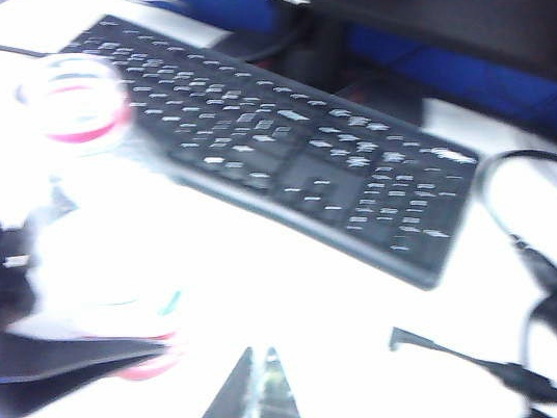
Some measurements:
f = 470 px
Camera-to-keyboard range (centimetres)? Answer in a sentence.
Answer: Along the camera's viewing axis, the keyboard is 42.2 centimeters out.
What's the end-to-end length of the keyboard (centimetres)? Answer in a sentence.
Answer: Taking its longest dimension, the keyboard measures about 33.7 centimeters.
